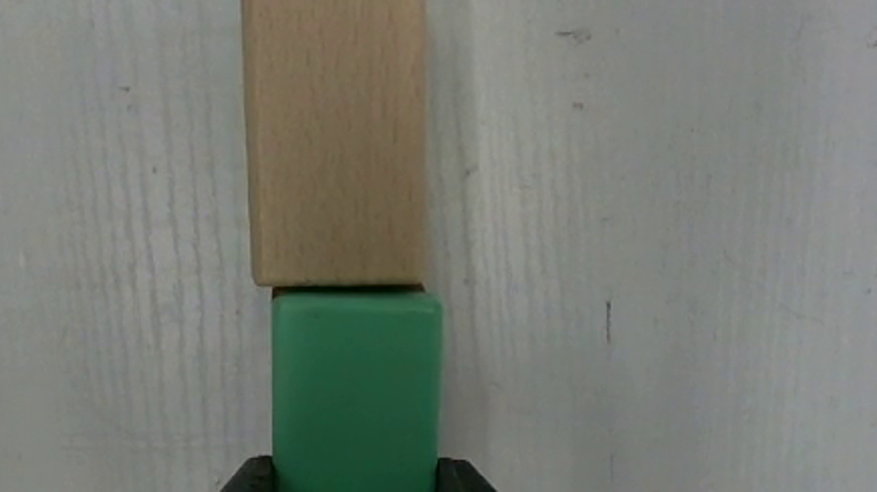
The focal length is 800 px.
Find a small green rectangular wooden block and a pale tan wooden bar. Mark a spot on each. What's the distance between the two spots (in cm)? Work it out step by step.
Small green rectangular wooden block: at (353, 438), depth ≈ 13.9 cm
Pale tan wooden bar: at (335, 93), depth ≈ 12.8 cm
Gap in the image plane ≈ 5.7 cm
Depth gap = 13.9 - 12.8 = 1.1 cm
Total distance = √(gap in the image plane² + depth gap²) = √(5.7² + 1.1²) = 5.8 cm
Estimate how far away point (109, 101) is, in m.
0.169
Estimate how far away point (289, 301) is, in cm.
13.5
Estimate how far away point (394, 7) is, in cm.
12.5
